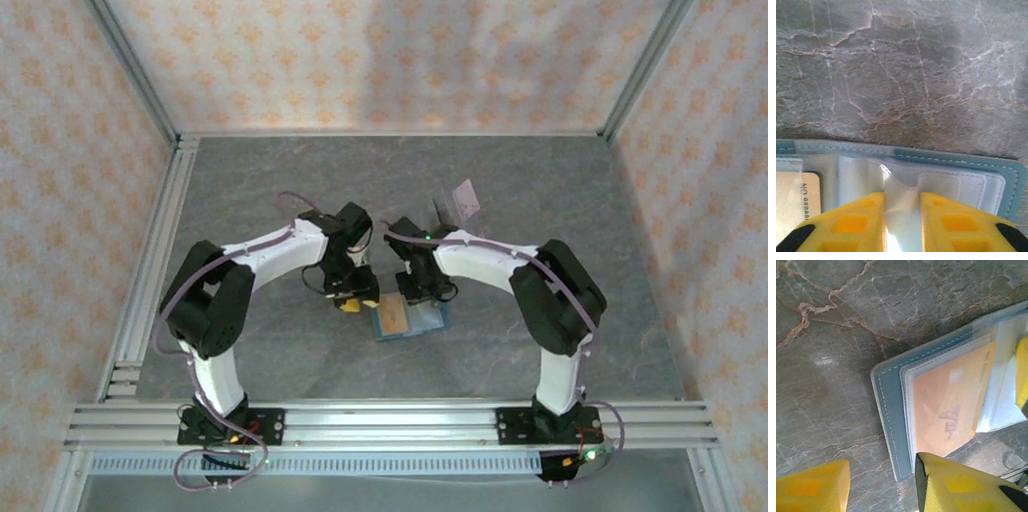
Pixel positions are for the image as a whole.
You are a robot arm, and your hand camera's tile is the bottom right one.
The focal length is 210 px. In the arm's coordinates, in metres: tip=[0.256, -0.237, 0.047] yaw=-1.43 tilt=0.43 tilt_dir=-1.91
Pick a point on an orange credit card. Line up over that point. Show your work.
Orange credit card: pixel (949, 401)
Going straight down, the gripper lands at: (859, 412)
Error right in the image: about 0.052 m
Error up in the image: about 0.003 m
Image right, in the arm's axes = (cos(yaw), sin(yaw)) = (cos(-1.43), sin(-1.43)) = (0.140, -0.990)
Image up, in the arm's axes = (-sin(yaw), cos(yaw)) = (0.990, 0.140)
Move = error right * image right + error up * image up = 0.052 * (0.140, -0.990) + 0.003 * (0.990, 0.140) = (0.010, -0.051) m
Target = tip + move = (0.256, -0.237) + (0.010, -0.051) = (0.266, -0.288) m
Length of the move = sqrt(0.010^2 + (-0.051)^2) = 0.052 m
Lined up before moving (within 0.02 m)? 0.052 >= 0.02, so no
